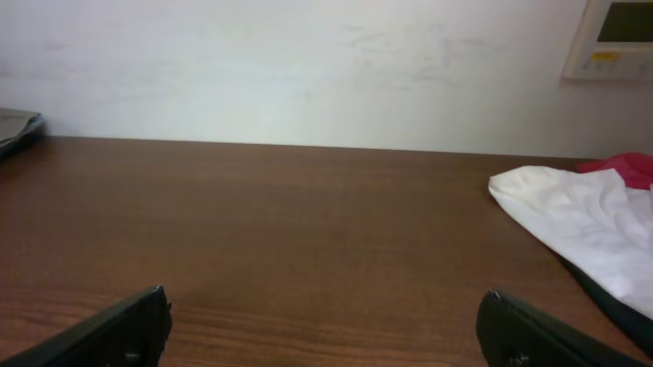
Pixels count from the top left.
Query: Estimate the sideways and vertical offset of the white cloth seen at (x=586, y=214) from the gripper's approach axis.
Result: The gripper should go 31.3 cm to the right and 12.8 cm down.
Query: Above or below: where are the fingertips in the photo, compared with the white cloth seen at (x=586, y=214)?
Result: In the photo, the fingertips are below the white cloth seen at (x=586, y=214).
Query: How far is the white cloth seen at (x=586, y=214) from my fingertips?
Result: The gap is 43.4 cm.
